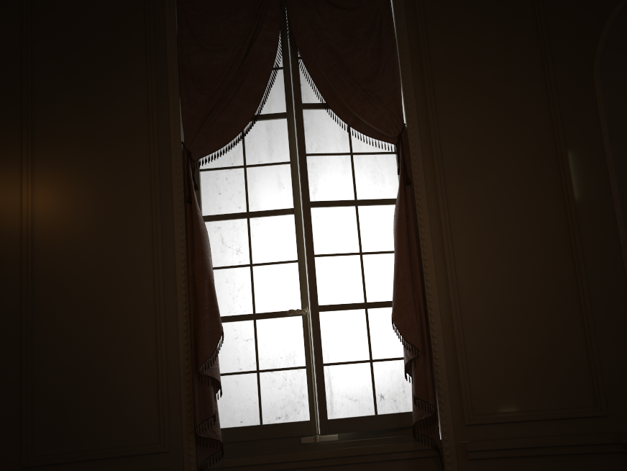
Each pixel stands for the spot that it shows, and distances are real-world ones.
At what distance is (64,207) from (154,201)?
1.53ft

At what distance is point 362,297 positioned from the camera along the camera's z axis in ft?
12.1

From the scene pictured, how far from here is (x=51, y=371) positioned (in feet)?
10.7

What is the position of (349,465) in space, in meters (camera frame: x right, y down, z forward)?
(0.20, 1.30, 3.52)

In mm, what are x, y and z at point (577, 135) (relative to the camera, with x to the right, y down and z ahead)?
(1386, -523, 3340)

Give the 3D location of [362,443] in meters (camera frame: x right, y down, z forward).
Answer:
(0.28, 1.17, 3.52)

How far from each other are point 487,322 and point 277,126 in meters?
1.76

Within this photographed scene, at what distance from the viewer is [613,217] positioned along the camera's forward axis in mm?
3173

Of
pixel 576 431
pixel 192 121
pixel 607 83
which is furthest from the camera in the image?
pixel 192 121

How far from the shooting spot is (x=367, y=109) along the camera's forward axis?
3748mm

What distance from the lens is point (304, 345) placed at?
12.1 ft

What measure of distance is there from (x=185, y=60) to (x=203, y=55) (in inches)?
4.5

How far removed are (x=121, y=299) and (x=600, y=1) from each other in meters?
3.00

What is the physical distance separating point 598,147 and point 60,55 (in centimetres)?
298

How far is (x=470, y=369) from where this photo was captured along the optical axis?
3314 millimetres

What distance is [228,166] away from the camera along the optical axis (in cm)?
399

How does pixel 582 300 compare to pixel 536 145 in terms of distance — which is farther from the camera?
pixel 536 145

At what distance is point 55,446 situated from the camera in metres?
3.18

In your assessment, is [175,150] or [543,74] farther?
[175,150]

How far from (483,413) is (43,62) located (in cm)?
307

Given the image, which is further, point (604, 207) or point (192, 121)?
point (192, 121)

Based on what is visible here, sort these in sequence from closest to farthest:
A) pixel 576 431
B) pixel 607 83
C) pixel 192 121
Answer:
pixel 576 431 < pixel 607 83 < pixel 192 121

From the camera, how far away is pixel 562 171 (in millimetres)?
3326
